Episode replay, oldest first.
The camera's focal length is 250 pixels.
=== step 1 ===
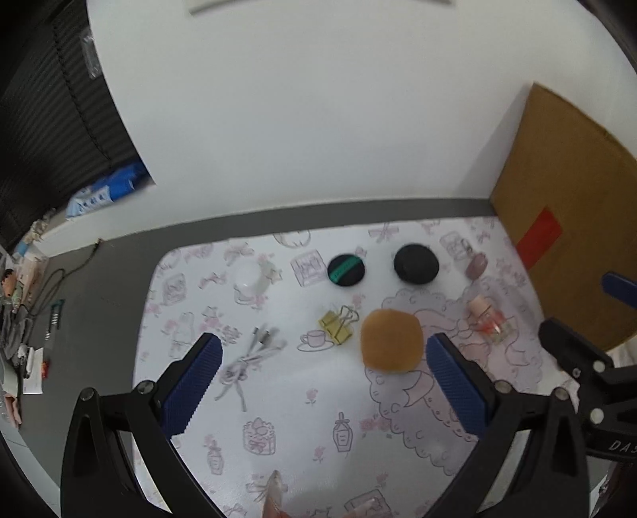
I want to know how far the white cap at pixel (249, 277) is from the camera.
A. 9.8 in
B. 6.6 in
A
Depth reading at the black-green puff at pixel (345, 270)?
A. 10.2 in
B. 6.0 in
A
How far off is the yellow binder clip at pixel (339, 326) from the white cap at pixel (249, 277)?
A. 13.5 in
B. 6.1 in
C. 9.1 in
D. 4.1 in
D
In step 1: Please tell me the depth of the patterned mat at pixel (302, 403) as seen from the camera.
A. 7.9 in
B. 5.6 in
A
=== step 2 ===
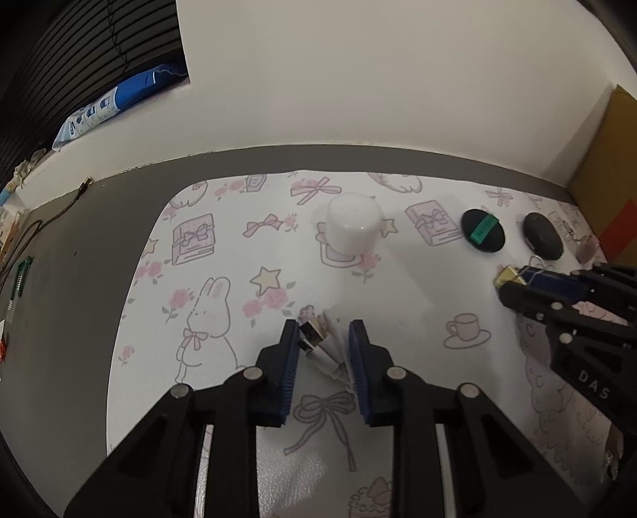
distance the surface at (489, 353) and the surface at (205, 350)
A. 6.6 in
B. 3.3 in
A
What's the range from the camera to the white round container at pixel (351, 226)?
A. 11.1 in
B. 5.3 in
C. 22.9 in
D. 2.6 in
B
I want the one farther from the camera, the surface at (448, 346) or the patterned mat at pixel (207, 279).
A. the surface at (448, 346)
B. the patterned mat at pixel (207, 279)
B
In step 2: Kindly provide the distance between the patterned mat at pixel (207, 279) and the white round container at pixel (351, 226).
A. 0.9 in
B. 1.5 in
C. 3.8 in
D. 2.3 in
C
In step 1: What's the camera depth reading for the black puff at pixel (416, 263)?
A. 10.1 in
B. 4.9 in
A
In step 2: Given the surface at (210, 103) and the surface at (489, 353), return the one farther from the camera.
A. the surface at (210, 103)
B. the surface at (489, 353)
A
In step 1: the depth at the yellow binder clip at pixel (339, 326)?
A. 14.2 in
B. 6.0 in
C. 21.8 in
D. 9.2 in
D
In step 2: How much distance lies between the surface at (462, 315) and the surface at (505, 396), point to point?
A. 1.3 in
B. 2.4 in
B
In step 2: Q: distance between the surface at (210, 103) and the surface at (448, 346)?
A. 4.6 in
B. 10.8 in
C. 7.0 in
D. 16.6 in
B
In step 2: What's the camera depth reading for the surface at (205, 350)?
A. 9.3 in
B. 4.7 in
B
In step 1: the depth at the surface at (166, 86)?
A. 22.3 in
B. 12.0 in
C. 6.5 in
C
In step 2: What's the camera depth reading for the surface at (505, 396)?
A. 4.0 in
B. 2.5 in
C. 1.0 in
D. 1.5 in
A
